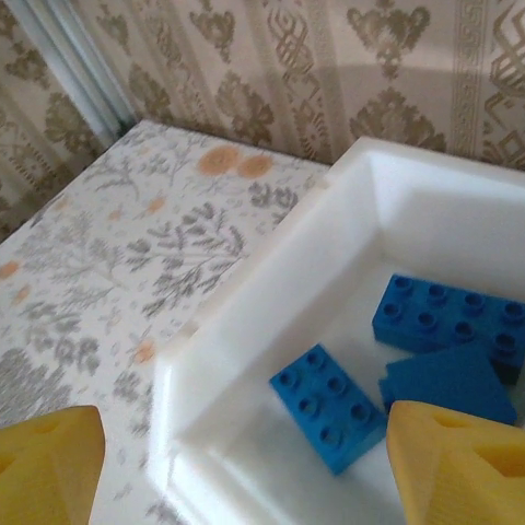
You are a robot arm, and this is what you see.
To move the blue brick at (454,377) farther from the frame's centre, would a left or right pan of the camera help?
left
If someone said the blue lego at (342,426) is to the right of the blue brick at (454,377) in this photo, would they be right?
no
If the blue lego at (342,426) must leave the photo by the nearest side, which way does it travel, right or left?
right
